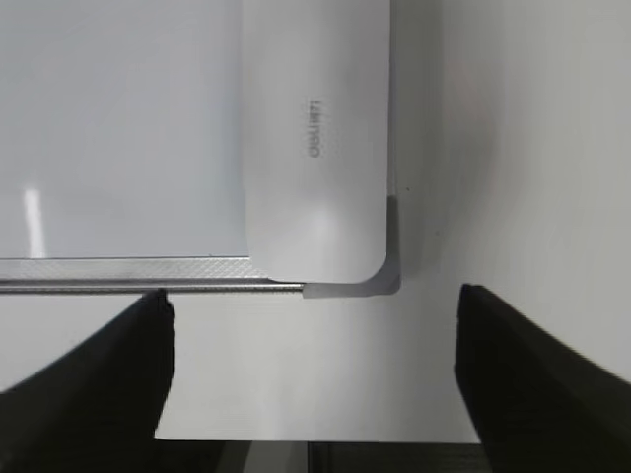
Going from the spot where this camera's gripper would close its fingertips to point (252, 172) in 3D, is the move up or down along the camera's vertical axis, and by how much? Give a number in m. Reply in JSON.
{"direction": "up", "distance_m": 0.046}

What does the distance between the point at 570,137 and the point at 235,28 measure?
0.17 metres

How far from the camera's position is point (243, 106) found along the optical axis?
214 mm

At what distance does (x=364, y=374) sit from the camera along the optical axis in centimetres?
25.2

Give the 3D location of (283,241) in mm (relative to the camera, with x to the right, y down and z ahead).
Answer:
(-15, 10, 216)

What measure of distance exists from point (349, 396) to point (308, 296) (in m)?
0.06

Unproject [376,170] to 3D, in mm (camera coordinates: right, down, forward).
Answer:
(25, -20, 207)

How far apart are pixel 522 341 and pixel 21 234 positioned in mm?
248

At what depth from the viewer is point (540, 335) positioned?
0.308 feet

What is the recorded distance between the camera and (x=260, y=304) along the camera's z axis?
9.86 inches

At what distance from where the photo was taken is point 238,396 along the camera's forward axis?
25.7 cm

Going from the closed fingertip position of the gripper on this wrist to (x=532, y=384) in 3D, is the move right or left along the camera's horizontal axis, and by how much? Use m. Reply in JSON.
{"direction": "right", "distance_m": 0.039}

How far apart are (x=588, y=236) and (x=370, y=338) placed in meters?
0.12

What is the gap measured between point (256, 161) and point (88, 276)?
0.11m

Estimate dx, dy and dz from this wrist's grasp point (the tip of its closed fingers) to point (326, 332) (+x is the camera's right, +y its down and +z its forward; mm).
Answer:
(6, 34, 129)

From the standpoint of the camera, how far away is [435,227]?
241mm

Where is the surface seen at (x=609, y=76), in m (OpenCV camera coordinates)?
(0.137, -0.067, 0.229)

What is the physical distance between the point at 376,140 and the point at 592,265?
0.415ft

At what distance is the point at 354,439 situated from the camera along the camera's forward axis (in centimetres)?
25.7

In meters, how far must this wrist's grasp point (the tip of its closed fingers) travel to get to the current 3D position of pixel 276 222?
0.10

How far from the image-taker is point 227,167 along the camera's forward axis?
0.24 meters

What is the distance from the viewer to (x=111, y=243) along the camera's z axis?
247mm
